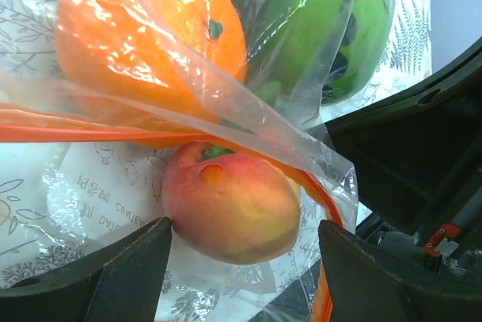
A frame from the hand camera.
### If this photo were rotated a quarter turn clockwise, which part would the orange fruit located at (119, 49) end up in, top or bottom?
Top.

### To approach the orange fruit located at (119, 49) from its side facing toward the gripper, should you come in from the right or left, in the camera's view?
Right.

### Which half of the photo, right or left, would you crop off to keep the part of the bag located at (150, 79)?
Right.

